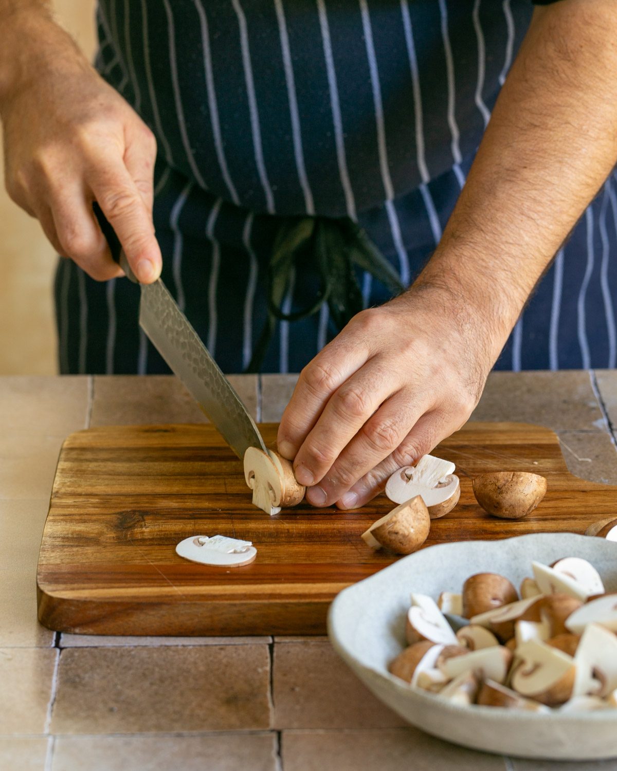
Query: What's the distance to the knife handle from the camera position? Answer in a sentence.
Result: The knife handle sits about 98.2 cm away.
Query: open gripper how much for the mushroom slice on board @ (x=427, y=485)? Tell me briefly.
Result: Close to 4.6 cm.
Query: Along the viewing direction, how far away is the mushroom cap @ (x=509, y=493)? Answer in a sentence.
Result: Its depth is about 85.3 cm.
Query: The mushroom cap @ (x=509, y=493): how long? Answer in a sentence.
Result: It's 4.5 cm long.
